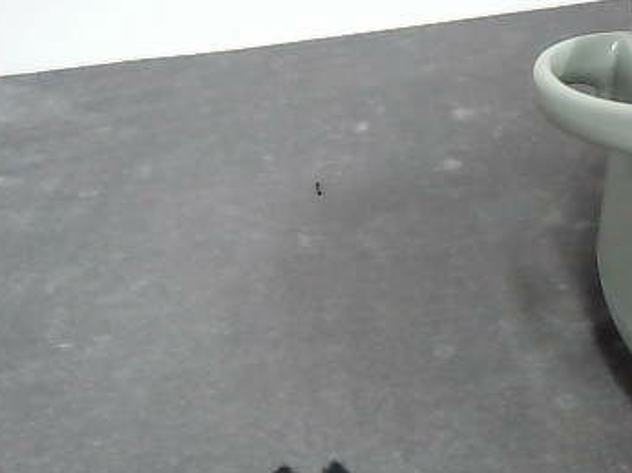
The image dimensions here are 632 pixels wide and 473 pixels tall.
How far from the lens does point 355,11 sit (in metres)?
0.73

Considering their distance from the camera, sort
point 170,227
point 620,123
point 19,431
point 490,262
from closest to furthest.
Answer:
point 620,123
point 19,431
point 490,262
point 170,227

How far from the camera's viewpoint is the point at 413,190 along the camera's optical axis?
0.46 m

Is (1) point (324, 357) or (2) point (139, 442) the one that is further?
(1) point (324, 357)

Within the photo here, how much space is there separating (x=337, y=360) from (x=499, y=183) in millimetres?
169

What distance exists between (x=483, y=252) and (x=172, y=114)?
1.015ft

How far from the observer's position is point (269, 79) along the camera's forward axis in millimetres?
669

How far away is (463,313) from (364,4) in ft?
1.43

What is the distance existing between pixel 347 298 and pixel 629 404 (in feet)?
0.43

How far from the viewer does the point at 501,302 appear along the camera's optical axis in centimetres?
35.8

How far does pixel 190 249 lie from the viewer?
1.430ft

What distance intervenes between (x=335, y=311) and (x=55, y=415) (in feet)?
0.41

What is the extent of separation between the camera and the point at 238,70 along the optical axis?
699mm

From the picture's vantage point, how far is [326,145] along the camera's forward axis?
0.53 meters

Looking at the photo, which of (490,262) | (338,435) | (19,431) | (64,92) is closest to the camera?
(338,435)

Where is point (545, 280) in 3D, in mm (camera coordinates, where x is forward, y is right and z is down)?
(370, 102, 20)

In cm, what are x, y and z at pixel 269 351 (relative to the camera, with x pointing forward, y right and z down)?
(34.9, -2.0, 4.9)

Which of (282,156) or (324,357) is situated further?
(282,156)

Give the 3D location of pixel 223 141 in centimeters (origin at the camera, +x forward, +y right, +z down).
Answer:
(56.2, -6.2, -6.4)

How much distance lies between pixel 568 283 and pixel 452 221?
80 millimetres

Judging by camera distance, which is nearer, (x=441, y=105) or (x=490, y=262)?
(x=490, y=262)

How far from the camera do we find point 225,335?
0.36m

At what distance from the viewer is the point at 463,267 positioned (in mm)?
386
